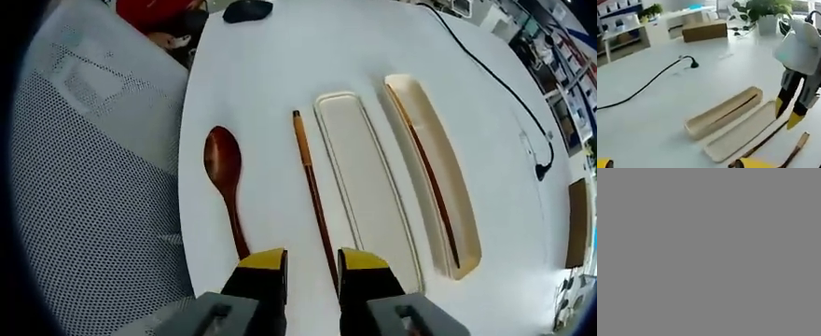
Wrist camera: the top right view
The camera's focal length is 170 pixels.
**Question:** quick q: the case @ (x=723, y=113) under 60cm from the cam? Yes or no?
**Answer:** Yes.

**Question:** Say which is more distant from the camera: the spot at pixel (x=648, y=72) or the spot at pixel (x=657, y=108). Tell me briefly.
**Answer:** I think the spot at pixel (x=648, y=72).

**Question:** What's the depth to the spot at pixel (x=599, y=49)? Give it in centimetres. Tell me briefly.
**Answer:** Somewhere near 440.3cm.

**Question:** How far away does the spot at pixel (x=690, y=157) sit from the point where this was shot? Give it in centimetres. Tell me briefly.
**Answer:** Depth: 32.8cm.

